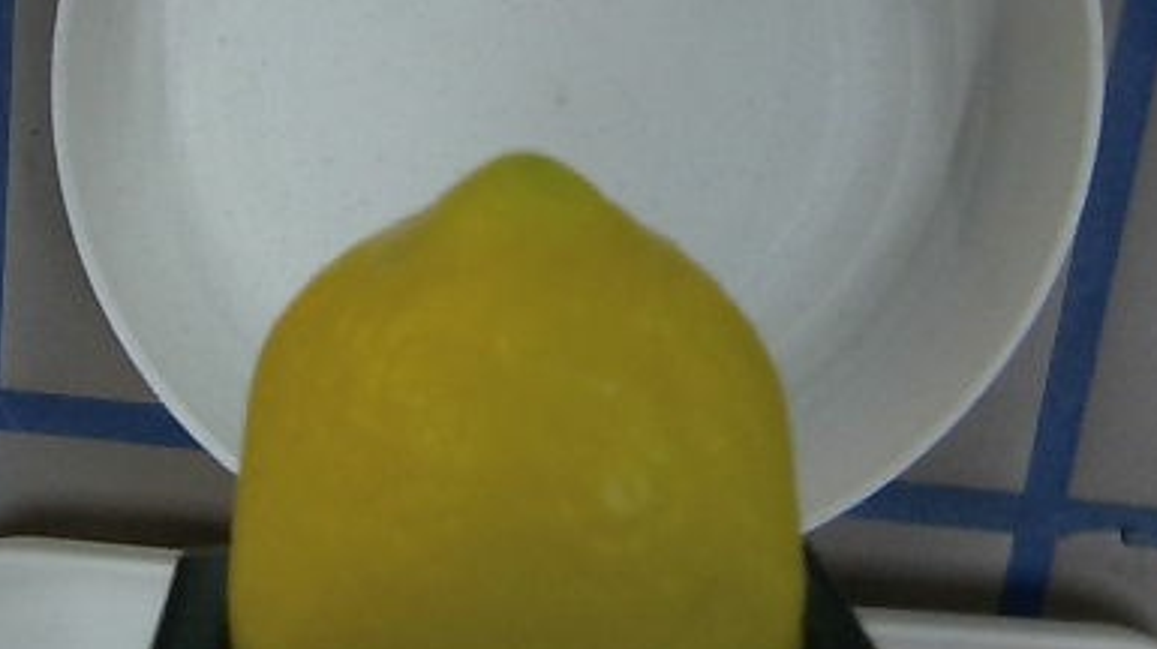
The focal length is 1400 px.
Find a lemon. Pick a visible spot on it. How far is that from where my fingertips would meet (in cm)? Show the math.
Where the fingertips would meet: pixel (491, 621), depth ≈ 16.0 cm
Lemon: pixel (518, 566), depth ≈ 11.8 cm
Ahead = object depth - fingertip depth = 11.8 - 16.0 = -4.2 cm
Right of the fingertips ≈ -0.1 cm
Down from the fingertips ≈ -2.0 cm
Straight-line distance = √(ahead² + right² + down²) = √((-4.2)² + (-0.1)² + (-2.0)²) = 4.7 cm
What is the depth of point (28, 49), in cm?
28.9
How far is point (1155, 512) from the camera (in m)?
0.31
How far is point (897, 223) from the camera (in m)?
0.29
